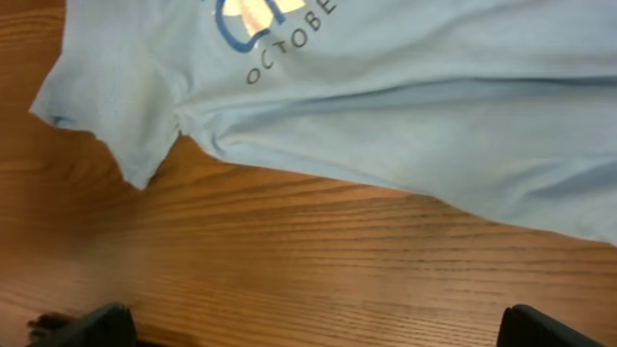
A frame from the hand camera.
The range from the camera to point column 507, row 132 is 0.246 metres.
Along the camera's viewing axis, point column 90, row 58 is 0.405 metres out.
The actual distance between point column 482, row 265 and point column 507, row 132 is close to 0.105 metres.
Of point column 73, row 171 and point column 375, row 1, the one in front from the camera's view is point column 375, row 1.
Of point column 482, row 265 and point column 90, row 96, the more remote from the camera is point column 90, row 96.
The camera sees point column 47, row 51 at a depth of 0.426 metres.
